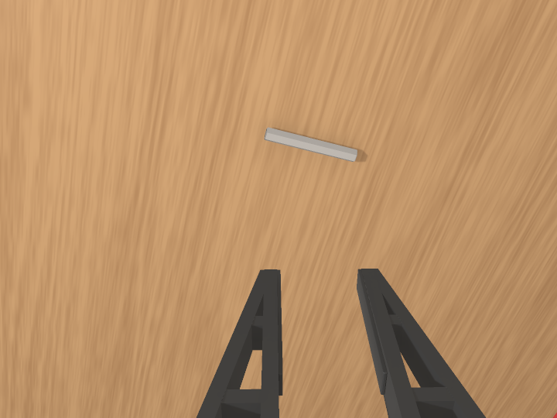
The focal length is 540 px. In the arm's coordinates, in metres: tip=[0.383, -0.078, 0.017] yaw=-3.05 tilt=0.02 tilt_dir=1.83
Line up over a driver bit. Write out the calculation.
Driver bit: pixel (310, 145)
Spot straight below the gripper: (297, 111)
Error right in the picture ≈ 0.005 m
Error up in the picture ≈ -0.012 m
Picture right, in the arm's axes = (cos(yaw), sin(yaw)) = (cos(-3.05), sin(-3.05)) = (-0.996, -0.091)
Picture up, in the arm's axes = (-sin(yaw), cos(yaw)) = (0.091, -0.996)
Move = error right × picture right + error up × picture up = 0.005 × (-0.996, -0.091) + (-0.012) × (0.091, -0.996) = (-0.006, 0.011) m
Target = tip + move = (0.383, -0.078) + (-0.006, 0.011) = (0.377, -0.067) m
Distance to move = √((-0.006)² + 0.011²) = 0.013 m
Lined up to begin with (within 0.02 m)? 0.013 < 0.02, so yes
